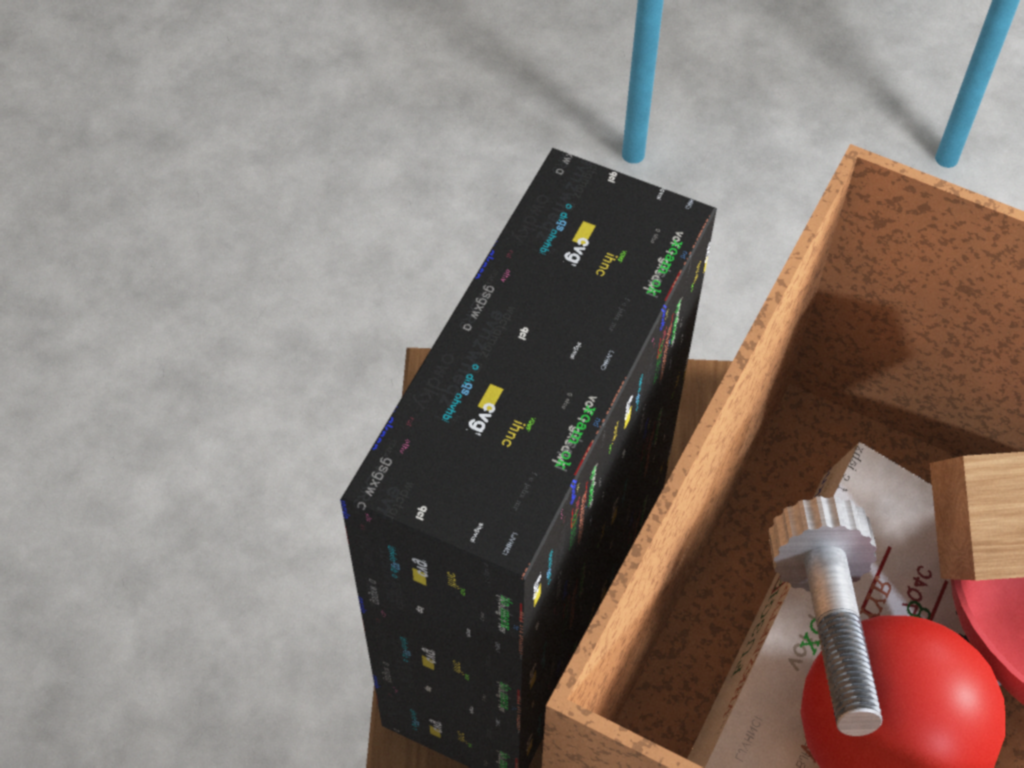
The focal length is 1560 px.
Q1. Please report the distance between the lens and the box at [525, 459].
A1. 494 mm

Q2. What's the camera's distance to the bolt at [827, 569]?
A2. 570 mm

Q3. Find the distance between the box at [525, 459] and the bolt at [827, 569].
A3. 141 mm

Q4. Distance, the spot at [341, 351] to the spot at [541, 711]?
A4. 1149 mm

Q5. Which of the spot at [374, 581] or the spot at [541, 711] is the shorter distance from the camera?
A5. the spot at [374, 581]

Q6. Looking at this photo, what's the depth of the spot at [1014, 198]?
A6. 1864 mm

